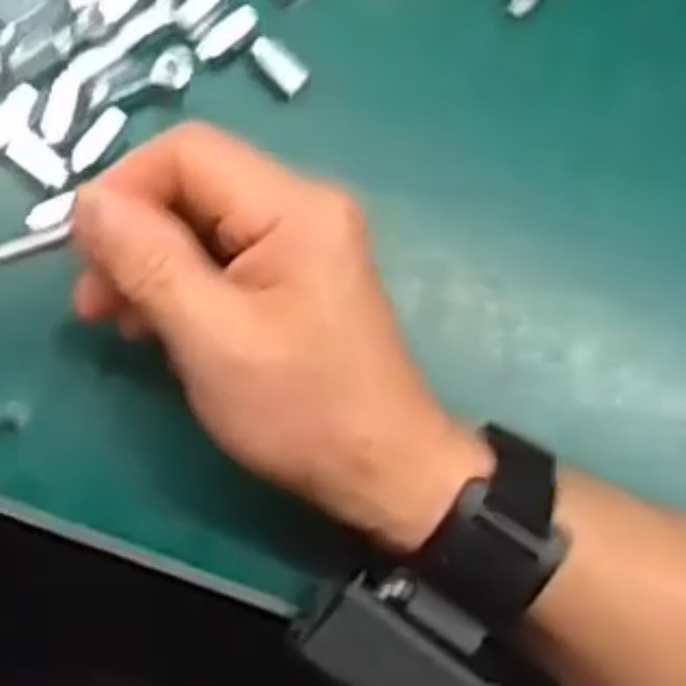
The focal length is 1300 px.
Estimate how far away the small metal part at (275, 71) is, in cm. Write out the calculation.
Endpoints: (254, 40), (301, 89)
Physical size ≈ 2.3 cm
Apparent size = sqrt((301 - 254)^2 + (89 - 40)^2) = 68 px
Depth = focal length * physical size / apparent size = 1300 * 2.3 / 68 = 44.0 cm
